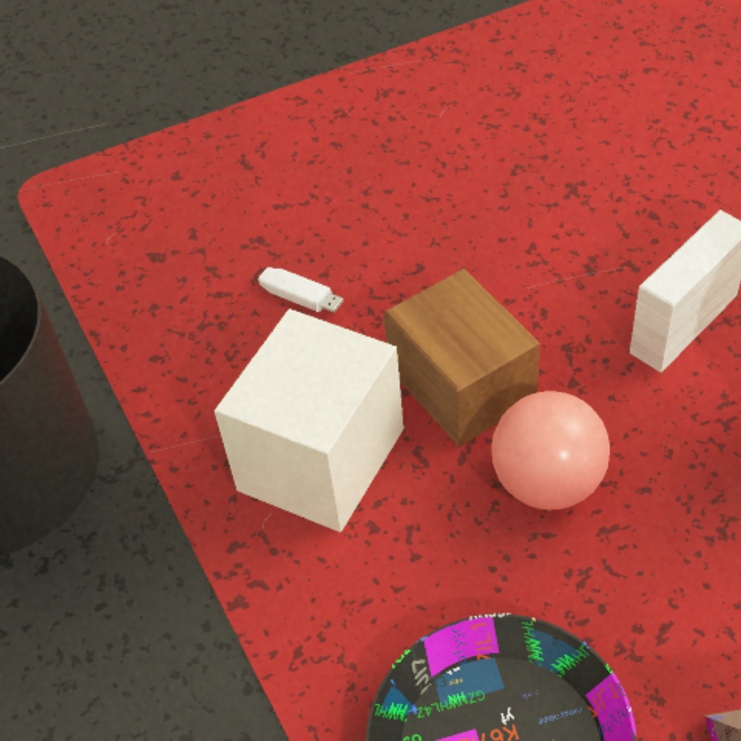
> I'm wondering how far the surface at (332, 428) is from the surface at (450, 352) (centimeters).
6.1
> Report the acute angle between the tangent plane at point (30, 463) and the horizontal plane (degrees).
90
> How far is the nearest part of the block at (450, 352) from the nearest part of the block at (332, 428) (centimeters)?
1.2
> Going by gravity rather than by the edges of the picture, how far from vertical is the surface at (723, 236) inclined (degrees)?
90
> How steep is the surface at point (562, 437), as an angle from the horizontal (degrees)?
24
